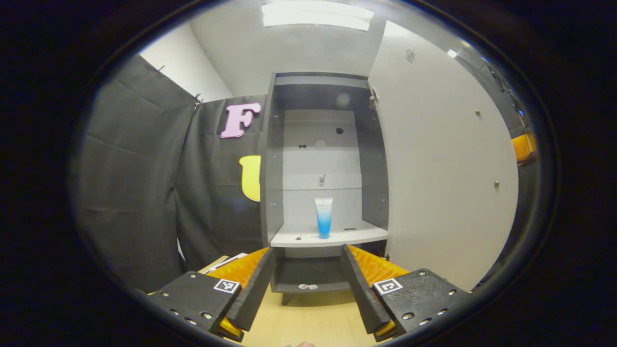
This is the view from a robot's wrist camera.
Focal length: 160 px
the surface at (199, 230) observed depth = 85 centimeters
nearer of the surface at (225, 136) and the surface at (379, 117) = the surface at (379, 117)
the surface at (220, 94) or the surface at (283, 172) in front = the surface at (283, 172)
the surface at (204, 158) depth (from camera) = 96 centimeters
